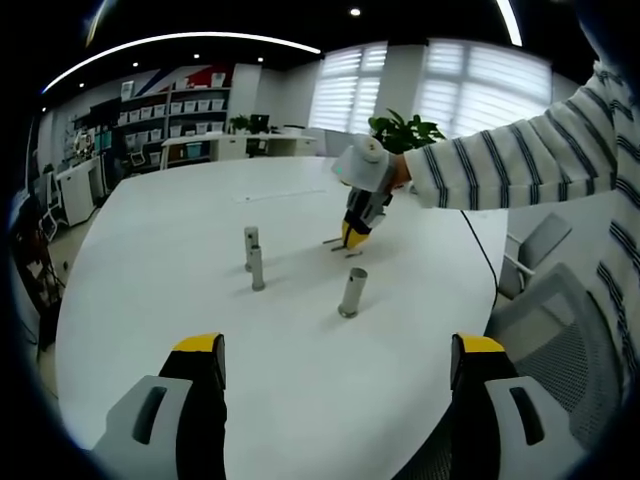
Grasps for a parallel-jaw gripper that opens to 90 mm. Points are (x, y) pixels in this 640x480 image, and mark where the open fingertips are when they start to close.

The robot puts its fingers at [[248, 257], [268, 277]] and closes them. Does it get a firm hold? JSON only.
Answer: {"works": true}

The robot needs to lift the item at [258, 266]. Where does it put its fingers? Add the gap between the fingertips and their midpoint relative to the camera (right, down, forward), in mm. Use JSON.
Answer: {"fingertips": [[243, 268], [270, 267]], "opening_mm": 35, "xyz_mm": [-97, 29, 253]}

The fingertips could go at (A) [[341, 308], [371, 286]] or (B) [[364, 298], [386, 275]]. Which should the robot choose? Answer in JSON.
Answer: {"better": "A", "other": "finger_hits_object"}

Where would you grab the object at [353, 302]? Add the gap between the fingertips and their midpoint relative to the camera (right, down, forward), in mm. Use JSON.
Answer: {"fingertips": [[336, 287], [369, 298]], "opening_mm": 42, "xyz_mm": [22, 57, 244]}

